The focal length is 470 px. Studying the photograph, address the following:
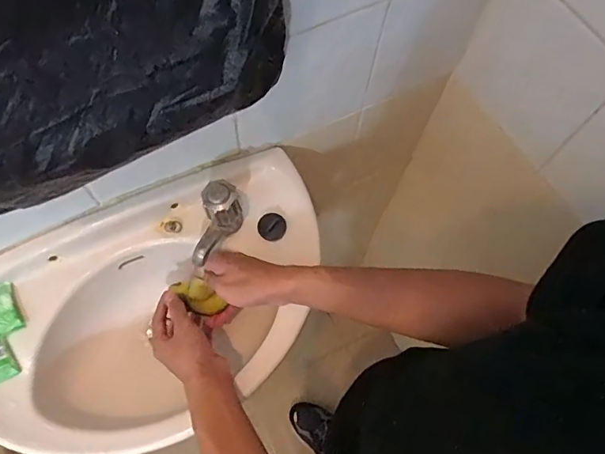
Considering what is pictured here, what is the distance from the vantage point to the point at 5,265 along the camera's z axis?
0.586 metres

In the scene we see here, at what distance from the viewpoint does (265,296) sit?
21.97 inches

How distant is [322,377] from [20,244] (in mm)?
1188

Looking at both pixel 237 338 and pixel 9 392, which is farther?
pixel 237 338

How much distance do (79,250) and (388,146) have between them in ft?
1.913

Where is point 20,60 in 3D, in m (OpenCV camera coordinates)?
(-0.201, -0.118, 0.323)

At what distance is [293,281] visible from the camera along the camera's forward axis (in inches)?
21.44

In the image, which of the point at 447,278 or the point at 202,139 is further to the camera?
the point at 202,139

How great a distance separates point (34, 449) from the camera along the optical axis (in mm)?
522

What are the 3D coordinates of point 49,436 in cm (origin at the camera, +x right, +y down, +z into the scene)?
(-29.4, 24.3, 53.0)

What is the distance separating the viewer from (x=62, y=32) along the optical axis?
1.061 ft

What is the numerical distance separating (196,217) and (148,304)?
163 mm

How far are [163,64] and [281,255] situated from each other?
33.2 centimetres

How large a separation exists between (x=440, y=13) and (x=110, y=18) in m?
0.435

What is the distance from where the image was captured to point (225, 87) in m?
0.400

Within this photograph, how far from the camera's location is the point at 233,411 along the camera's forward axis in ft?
1.668

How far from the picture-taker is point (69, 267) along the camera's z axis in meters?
0.617

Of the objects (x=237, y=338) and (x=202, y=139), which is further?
(x=237, y=338)

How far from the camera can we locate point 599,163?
0.584m

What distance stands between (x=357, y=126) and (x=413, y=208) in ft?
1.116

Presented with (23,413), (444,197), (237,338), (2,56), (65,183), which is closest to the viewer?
(2,56)

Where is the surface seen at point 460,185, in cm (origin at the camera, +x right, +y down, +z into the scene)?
(32.1, -8.5, 98.4)

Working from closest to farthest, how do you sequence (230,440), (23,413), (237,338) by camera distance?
(230,440) < (23,413) < (237,338)
